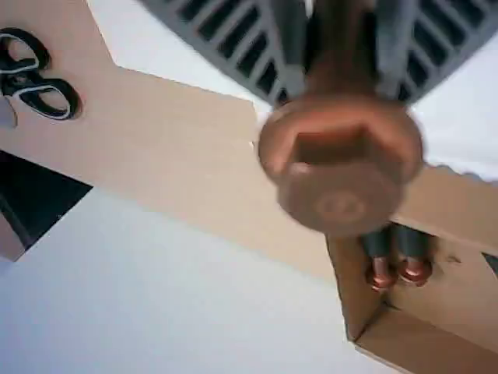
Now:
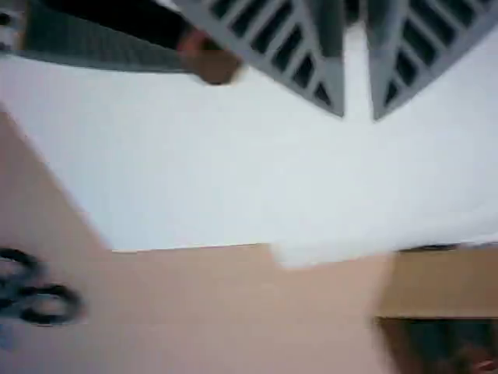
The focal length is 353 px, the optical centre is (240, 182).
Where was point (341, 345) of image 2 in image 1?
out of view
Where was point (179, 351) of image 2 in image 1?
out of view
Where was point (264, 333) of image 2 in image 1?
out of view
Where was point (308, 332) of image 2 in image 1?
out of view
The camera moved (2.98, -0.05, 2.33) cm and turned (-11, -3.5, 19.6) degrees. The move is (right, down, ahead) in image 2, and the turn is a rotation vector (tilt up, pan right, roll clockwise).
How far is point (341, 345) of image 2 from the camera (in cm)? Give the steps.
Same point in image 1: out of view, so can't triangulate
Depth by eye ≈ 29.1 cm
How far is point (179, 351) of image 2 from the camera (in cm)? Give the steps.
Same point in image 1: out of view, so can't triangulate
Depth by eye ≈ 28.6 cm
